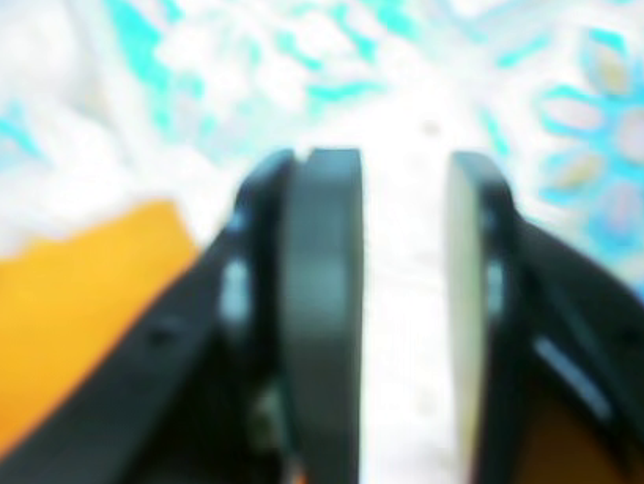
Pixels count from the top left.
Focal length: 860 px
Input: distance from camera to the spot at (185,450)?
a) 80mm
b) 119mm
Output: a
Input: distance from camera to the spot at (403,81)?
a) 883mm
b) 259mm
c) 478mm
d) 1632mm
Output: b
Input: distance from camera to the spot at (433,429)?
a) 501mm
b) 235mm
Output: b
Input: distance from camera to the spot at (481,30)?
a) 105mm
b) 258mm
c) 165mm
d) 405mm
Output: b
